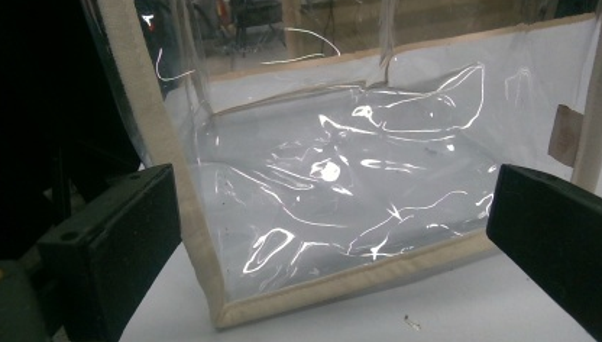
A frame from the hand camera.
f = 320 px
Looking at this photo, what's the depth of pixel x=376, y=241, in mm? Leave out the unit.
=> 185
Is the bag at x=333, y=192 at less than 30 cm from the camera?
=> yes
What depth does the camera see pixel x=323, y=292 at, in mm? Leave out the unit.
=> 152
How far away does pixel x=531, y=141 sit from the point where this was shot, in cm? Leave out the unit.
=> 25.5
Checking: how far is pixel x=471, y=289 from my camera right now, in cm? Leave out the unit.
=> 15.1
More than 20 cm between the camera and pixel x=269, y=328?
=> no
